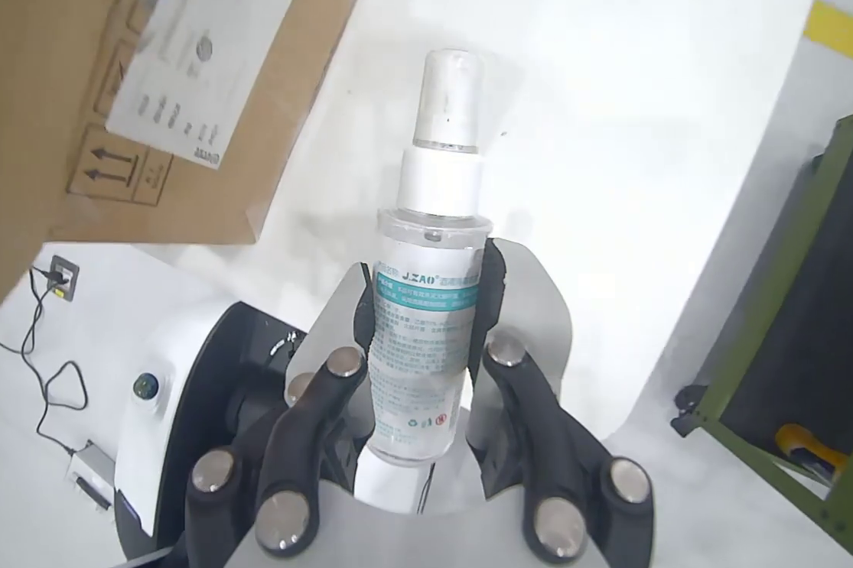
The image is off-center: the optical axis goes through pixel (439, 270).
1. Measured from the camera, what are the coordinates of the printed label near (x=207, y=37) along x right, y up, z backward? Please use cm.
-11.1, 11.9, -18.0
2. Estimate where the white-capped spray bottle is relative to the camera in 3D, returning x, y, z in cm with axes x right, y up, z backward.
0.1, 0.9, -10.7
